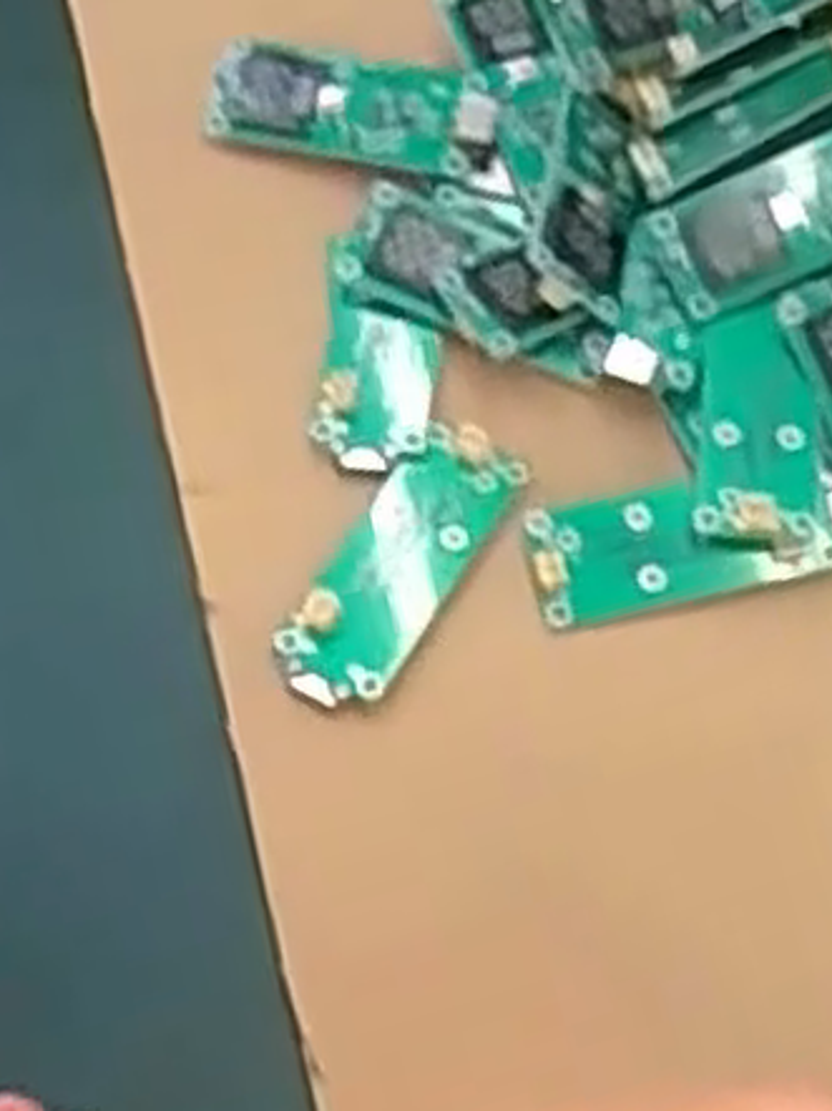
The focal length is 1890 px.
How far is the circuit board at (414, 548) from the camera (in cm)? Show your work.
Edge pixels: (486, 436), (300, 698)
True span ~ 5.0 cm
Span in pixels = sqrt((486 - 300)**2 + (698 - 436)**2) = 321 px
Distance from the camera = focal length * true span / span in pixels = 1890 * 5.0 / 321 = 29.4 cm
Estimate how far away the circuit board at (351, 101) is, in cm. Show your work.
Edge pixels: (210, 87), (493, 130)
True span ~ 4.9 cm
Span in pixels = sqrt((493 - 210)**2 + (130 - 87)**2) = 286 px
Distance from the camera = focal length * true span / span in pixels = 1890 * 4.9 / 286 = 32.4 cm
